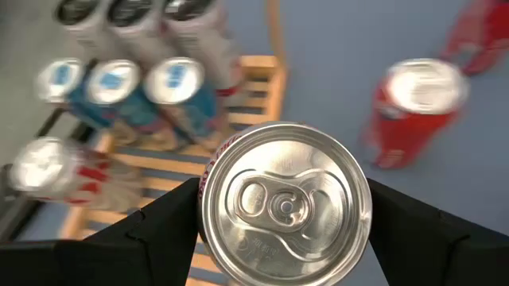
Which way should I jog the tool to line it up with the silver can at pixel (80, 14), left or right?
left
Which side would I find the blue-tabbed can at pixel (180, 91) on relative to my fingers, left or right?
left
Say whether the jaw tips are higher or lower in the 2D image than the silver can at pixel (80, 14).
lower
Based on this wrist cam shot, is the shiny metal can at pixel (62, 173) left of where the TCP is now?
yes
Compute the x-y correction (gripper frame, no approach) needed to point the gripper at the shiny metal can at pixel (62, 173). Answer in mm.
left 200 mm; down 55 mm
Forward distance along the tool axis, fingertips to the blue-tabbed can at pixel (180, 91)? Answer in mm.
151 mm
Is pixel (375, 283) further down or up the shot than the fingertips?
down
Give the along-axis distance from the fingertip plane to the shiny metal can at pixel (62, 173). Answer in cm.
12.7 cm
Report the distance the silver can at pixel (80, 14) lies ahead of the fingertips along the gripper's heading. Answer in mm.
201 mm
